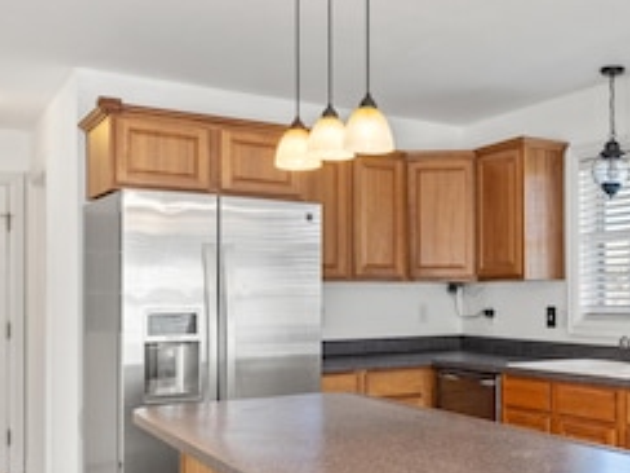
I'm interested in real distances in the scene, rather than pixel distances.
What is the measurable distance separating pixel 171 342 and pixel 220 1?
4.95 ft

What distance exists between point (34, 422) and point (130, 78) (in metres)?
2.78

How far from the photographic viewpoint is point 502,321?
5216mm

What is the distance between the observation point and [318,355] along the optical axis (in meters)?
4.23

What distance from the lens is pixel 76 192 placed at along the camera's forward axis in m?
4.62

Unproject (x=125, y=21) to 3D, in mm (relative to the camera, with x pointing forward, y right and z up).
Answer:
(3832, -752, 894)

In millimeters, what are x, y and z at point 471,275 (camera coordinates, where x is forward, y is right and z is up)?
(5022, 968, -238)

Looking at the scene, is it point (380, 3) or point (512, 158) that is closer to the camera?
point (380, 3)

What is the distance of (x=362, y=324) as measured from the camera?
5.36 metres

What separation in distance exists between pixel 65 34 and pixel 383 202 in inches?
74.5

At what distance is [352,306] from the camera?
534 centimetres

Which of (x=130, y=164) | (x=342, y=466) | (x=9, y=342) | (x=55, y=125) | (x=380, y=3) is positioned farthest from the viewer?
(x=9, y=342)

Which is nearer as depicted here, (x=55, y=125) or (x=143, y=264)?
(x=143, y=264)

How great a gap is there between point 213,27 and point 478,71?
4.48 feet

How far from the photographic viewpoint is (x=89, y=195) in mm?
4494

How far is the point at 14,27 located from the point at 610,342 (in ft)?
10.5

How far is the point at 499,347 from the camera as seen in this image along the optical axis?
17.0 feet

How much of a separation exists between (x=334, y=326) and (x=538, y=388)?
1.70 m

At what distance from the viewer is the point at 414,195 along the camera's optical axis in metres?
5.05

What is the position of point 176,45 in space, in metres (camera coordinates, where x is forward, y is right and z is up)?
(4.12, -0.59, 0.87)

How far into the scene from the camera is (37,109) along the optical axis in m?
5.68

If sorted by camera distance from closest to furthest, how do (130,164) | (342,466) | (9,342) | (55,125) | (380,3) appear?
(342,466), (380,3), (130,164), (55,125), (9,342)

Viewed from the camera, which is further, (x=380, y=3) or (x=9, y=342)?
(x=9, y=342)
